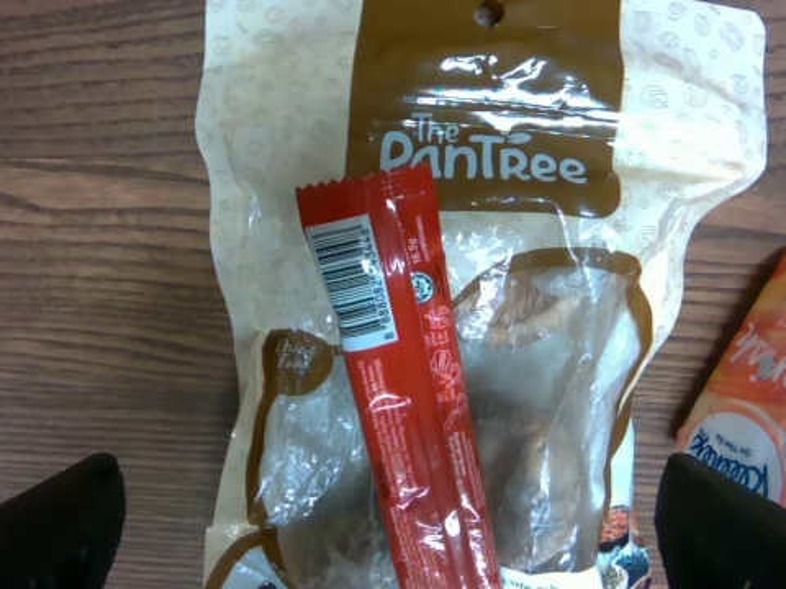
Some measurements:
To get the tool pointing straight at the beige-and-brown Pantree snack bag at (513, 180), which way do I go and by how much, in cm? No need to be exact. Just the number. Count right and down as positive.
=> [3, -4]
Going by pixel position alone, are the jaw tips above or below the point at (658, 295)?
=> below
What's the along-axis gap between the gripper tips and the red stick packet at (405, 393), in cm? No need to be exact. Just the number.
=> 4
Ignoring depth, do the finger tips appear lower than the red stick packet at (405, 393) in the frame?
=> yes
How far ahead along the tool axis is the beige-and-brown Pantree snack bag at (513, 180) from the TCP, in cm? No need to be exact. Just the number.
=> 6
